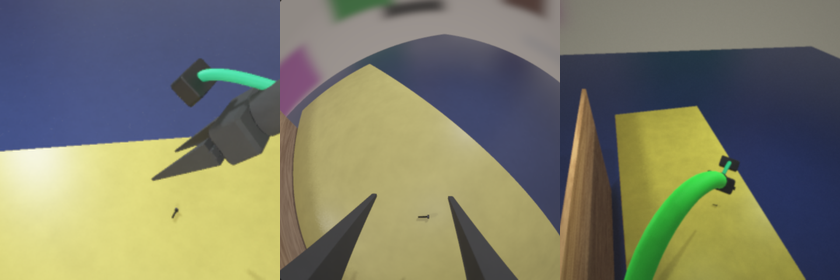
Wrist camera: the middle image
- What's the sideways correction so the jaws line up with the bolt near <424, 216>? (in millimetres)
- 15 millimetres right
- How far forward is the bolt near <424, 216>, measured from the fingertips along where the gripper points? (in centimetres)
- 6 centimetres
